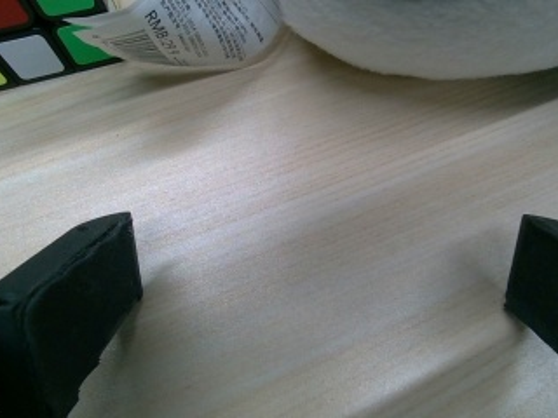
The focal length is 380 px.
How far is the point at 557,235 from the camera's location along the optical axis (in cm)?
6.9

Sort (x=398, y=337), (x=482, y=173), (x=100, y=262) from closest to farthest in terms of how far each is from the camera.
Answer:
(x=100, y=262), (x=398, y=337), (x=482, y=173)

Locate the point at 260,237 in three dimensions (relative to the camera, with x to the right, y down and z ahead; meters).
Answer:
(-0.005, 0.008, 0.104)

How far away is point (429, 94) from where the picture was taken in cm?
12.5

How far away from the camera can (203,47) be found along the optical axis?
0.377ft

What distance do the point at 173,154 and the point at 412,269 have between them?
0.254 ft

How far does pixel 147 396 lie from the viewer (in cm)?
8.7

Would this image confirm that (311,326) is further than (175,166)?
No

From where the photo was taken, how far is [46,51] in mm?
121

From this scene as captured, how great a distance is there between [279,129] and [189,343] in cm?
6.8

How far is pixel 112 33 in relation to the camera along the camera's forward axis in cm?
10.3

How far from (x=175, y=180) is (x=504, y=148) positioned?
101 millimetres

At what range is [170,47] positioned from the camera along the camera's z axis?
11.1 cm

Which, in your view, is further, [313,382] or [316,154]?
[316,154]

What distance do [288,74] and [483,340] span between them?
100 millimetres

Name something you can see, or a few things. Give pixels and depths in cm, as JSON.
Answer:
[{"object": "printed fabric tag", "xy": [182, 30], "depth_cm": 10.8}]

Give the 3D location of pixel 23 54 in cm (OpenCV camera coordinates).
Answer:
(-8.0, -4.8, 12.0)

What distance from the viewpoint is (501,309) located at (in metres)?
0.093
